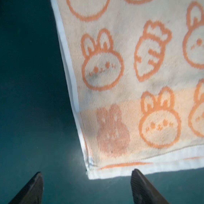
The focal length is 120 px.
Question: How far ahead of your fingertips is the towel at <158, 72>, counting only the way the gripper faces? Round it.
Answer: 7 centimetres along the approach axis.

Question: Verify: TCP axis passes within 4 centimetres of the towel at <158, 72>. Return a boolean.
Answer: false

